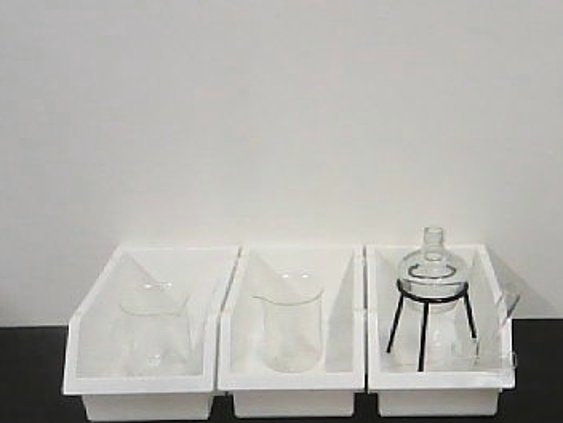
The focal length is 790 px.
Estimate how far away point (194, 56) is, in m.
0.91
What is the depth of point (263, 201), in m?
0.99
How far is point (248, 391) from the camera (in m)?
0.84
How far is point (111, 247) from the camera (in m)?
1.01
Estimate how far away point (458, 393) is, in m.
0.84
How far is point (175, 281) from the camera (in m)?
1.00
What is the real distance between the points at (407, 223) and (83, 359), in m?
0.42
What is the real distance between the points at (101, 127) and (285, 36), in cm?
25.1
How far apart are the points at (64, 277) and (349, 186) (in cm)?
39.4
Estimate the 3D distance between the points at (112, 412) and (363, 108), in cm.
45.0
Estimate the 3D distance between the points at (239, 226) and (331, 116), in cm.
18.5
